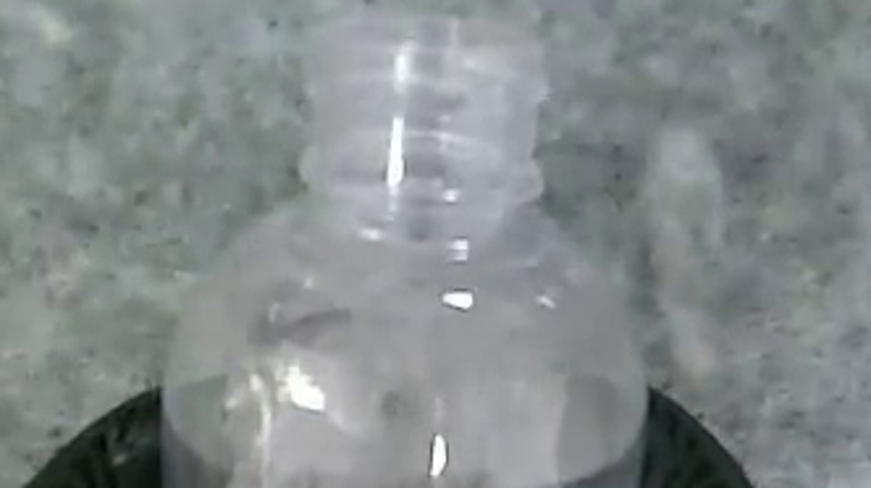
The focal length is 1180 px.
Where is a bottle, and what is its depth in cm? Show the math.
Location: (405, 392)
Endpoints: (167, 430), (639, 446)
Size in the image = √((639 − 167)² + (446 − 430)²) = 472 px
Physical size ≈ 4.6 cm
Depth = focal length × physical size / size in the image = 1180 × 4.6 / 472 = 11.5 cm
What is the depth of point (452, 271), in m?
0.111
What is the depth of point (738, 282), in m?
0.122
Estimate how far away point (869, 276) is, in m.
0.122
